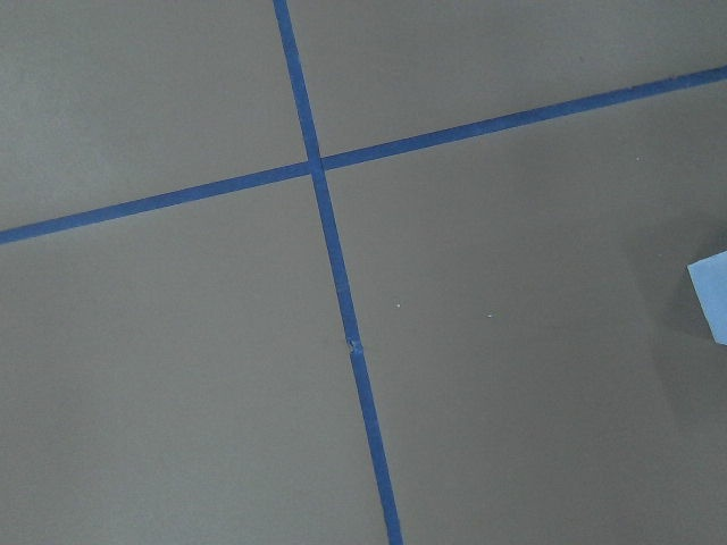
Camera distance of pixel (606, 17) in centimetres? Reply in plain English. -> Roughly 38.7cm.
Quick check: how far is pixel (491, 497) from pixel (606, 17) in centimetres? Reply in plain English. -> Best guess: 36.0cm.
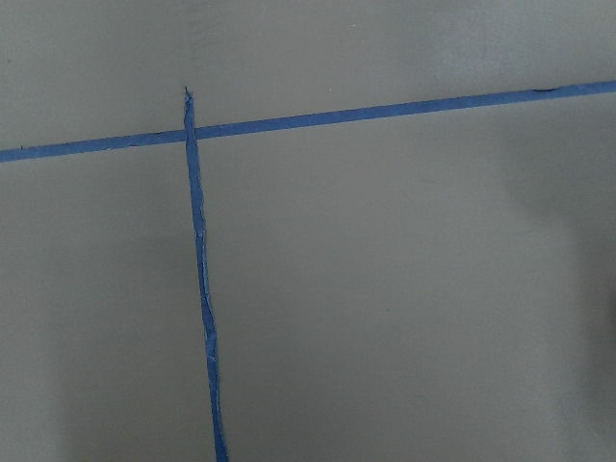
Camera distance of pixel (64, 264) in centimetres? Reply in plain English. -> Roughly 35.7cm.
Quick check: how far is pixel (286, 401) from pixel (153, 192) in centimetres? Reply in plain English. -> Best guess: 19.8cm.
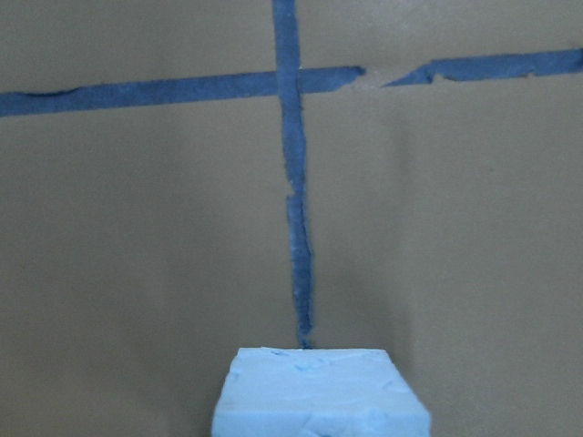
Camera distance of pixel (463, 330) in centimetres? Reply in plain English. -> Roughly 17.8cm.
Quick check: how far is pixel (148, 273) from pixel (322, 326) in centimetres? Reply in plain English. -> Best guess: 7.6cm.
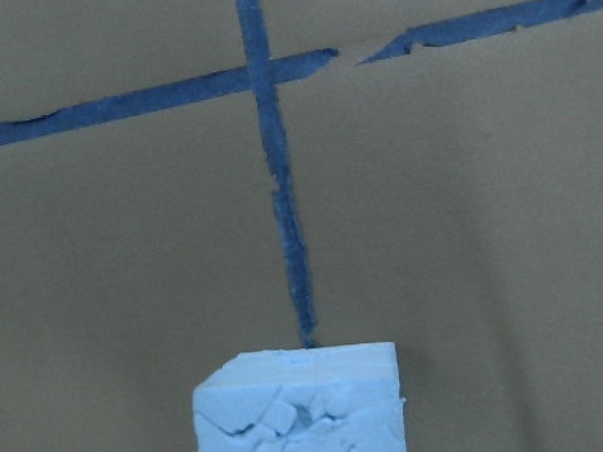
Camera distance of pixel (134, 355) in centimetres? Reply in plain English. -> Roughly 23.9cm.
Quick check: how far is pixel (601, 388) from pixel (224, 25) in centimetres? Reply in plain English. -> Best guess: 20.2cm.
